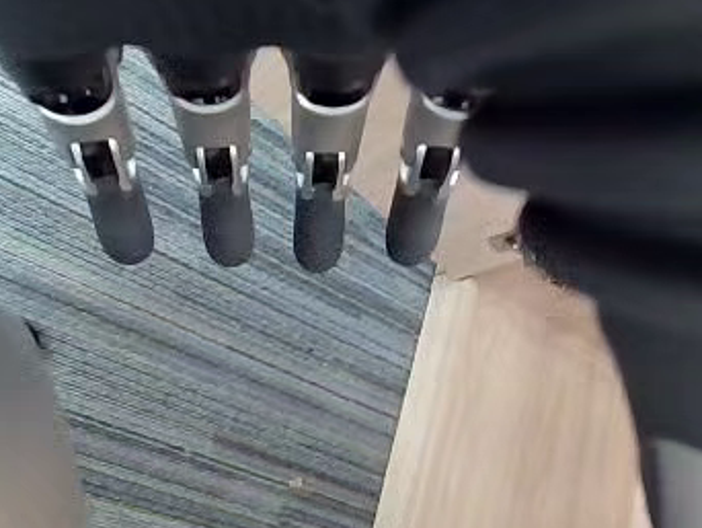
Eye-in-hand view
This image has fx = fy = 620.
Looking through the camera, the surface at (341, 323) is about 29 in away.
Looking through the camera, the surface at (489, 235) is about 27 in away.
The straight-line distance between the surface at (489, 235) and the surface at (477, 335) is 5 in.
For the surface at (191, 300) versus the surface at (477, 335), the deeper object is the surface at (477, 335).
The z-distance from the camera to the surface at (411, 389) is 30 in.
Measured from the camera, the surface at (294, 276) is 28 in away.
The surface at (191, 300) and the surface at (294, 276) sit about 5 in from each other.
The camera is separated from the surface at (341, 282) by 30 in.
